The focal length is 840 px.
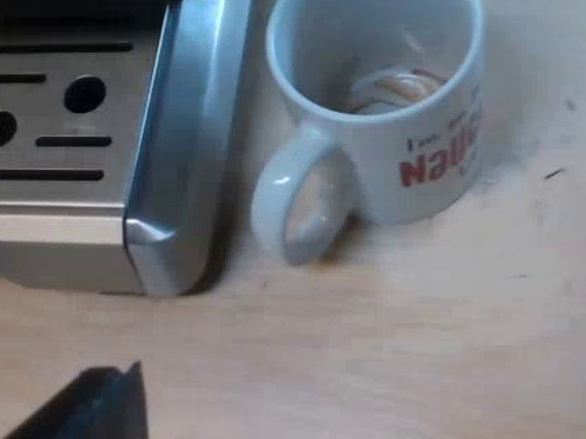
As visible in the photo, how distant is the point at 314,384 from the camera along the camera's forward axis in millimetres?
364

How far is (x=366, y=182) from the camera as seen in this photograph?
34.7 cm

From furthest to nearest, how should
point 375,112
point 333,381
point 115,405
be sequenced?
point 375,112
point 333,381
point 115,405

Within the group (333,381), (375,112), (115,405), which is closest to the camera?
(115,405)

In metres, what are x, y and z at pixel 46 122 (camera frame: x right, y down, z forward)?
(-0.106, -0.042, 0.375)

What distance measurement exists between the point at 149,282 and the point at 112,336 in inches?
1.50

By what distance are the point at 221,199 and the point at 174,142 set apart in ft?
0.178

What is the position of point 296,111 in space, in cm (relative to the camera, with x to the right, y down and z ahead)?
(0.1, -4.1, 31.8)

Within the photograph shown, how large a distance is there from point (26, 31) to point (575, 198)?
26.1 cm

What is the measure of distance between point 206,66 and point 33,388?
16.3 centimetres

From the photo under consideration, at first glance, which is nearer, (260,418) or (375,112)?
(260,418)

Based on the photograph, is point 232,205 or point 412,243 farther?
point 232,205

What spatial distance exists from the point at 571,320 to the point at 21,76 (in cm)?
26.4

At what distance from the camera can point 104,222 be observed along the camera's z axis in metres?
0.351

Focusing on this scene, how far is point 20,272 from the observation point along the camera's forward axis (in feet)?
1.254

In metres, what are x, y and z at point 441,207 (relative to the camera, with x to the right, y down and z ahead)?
(0.067, -0.005, 0.380)

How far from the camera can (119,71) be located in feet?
1.242

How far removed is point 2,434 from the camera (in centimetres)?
38.3

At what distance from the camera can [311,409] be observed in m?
0.359

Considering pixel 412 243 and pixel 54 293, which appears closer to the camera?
pixel 412 243

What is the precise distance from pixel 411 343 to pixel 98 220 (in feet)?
0.461

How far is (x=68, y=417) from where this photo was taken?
0.092 meters

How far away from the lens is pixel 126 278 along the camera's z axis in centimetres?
37.2
